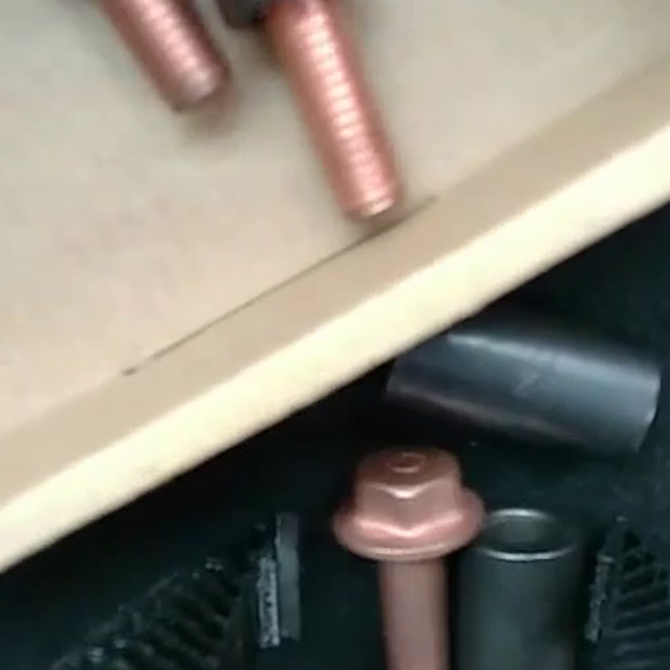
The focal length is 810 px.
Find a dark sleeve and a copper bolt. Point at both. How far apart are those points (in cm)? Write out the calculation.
Dark sleeve: pixel (518, 627), depth ≈ 11.4 cm
Copper bolt: pixel (411, 540), depth ≈ 10.5 cm
Offset in the image plane ≈ 2.1 cm
Depth offset = 11.4 − 10.5 = 0.9 cm
Total distance = √(offset in the image plane² + depth offset²) = √(2.1² + 0.9²) = 2.3 cm
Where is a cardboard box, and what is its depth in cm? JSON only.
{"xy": [343, 359], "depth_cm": 8.1}
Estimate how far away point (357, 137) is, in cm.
9.8
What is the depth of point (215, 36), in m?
0.103
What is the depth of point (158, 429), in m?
0.083
